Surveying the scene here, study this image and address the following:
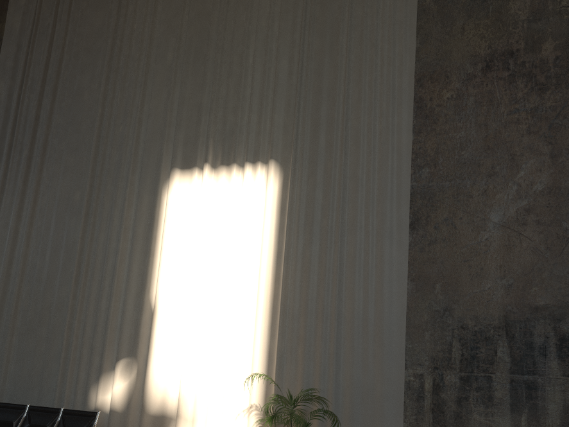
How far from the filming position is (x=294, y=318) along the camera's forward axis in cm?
720

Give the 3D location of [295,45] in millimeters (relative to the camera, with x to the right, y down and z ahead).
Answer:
(155, -2394, 8593)

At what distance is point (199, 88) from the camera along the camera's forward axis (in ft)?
29.6

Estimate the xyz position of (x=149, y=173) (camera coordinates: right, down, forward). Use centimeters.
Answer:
(-208, -60, 882)

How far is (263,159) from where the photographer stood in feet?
26.9

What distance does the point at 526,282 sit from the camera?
650cm

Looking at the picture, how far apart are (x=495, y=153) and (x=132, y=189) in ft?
17.3

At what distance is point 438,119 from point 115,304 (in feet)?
17.1

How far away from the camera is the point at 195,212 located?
8.33 metres

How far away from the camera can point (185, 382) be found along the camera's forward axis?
24.2 feet

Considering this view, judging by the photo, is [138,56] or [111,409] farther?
[138,56]

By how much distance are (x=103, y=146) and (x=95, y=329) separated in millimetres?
2980

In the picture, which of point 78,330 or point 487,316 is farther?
point 78,330

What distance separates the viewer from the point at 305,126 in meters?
8.07

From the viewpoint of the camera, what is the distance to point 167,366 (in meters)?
7.62

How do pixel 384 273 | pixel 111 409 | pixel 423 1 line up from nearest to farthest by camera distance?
pixel 384 273
pixel 111 409
pixel 423 1

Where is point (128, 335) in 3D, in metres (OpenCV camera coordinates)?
(-2.27, 1.76, 8.02)

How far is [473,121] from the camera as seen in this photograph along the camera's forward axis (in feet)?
24.3

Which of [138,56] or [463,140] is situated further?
[138,56]

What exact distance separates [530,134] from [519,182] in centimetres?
61

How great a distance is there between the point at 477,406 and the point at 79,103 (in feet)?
25.8

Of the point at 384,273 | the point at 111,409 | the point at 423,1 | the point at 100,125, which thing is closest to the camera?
the point at 384,273

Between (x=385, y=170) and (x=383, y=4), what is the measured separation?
95.5 inches
